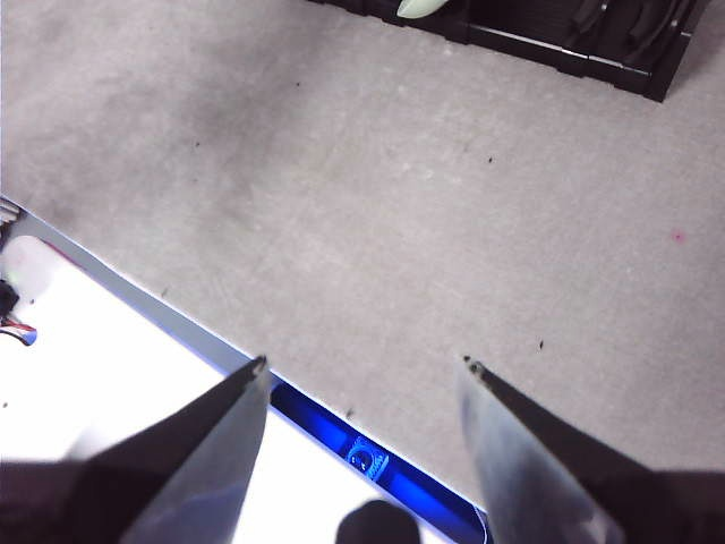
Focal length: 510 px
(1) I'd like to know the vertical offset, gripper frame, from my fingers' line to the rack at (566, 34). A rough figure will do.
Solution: You need 10 cm up.
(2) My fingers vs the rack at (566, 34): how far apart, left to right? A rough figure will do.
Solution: Probably 17 cm to the right.
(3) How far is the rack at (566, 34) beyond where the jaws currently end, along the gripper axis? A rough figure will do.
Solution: Close to 38 cm.
